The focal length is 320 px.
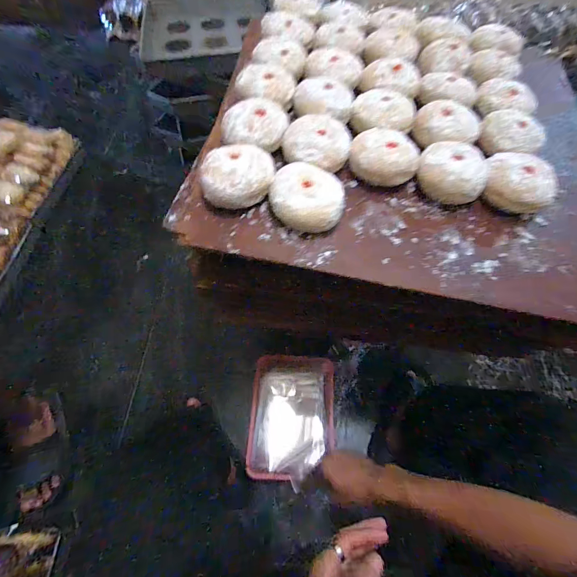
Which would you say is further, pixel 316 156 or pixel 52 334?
pixel 52 334

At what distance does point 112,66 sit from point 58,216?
920mm

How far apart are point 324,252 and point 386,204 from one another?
0.377 feet

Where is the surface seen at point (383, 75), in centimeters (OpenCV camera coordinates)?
(14.5, -32.6, 47.7)

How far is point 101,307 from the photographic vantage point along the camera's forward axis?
3.978 ft

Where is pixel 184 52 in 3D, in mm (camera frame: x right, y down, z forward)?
(-355, -813, 1099)

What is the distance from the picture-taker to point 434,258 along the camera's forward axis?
0.377 metres

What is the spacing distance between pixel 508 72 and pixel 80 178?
4.487 feet

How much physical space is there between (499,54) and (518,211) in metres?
0.321

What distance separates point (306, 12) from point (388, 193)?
403 millimetres

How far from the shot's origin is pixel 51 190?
3.813 feet

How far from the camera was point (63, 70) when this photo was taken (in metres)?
1.554

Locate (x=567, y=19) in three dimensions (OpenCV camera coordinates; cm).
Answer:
(139.0, -133.8, 151.7)

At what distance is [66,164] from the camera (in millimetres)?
1231

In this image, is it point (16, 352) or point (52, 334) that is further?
point (52, 334)

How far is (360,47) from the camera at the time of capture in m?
0.526

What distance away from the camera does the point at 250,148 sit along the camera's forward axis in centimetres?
39.2

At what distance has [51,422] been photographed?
850 mm

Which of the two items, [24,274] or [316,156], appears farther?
[24,274]

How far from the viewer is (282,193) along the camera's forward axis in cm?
36.9

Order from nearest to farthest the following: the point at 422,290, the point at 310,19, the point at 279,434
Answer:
the point at 422,290
the point at 310,19
the point at 279,434

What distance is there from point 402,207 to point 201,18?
1.112 m

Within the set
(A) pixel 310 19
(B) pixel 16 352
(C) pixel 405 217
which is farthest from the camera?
(B) pixel 16 352
